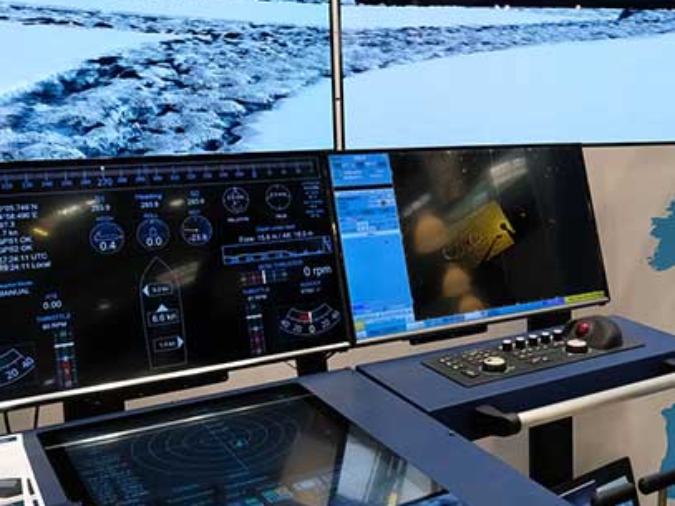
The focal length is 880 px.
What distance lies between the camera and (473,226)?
6.25 feet

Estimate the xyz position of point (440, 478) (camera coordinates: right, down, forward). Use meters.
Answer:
(0.14, 0.31, 1.23)

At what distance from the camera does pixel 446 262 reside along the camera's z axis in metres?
1.87

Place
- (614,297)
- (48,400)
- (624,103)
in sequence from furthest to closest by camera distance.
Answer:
1. (614,297)
2. (624,103)
3. (48,400)

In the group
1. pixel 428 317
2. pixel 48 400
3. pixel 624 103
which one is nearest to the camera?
pixel 48 400

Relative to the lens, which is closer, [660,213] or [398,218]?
[398,218]

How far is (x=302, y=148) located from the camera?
2.11 meters

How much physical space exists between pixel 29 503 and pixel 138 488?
128mm

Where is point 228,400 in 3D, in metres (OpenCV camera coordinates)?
(-0.18, 0.25, 1.61)

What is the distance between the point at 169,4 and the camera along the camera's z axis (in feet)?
6.40

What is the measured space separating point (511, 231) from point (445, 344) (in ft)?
2.65

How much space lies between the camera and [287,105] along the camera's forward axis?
2.08m

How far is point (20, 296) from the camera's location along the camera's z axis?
155 cm

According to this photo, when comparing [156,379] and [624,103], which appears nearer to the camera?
[156,379]

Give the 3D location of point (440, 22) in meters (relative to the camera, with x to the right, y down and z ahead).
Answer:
(0.25, -0.56, 2.11)

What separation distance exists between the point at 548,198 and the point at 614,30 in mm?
525

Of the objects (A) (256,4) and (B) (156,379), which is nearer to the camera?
(B) (156,379)

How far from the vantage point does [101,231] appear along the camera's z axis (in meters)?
1.61

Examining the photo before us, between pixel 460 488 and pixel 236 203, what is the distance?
737 millimetres

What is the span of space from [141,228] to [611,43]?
1.25m

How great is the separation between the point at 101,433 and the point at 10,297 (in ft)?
0.87

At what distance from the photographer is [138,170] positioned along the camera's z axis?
165 centimetres

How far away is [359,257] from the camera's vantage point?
70.7 inches
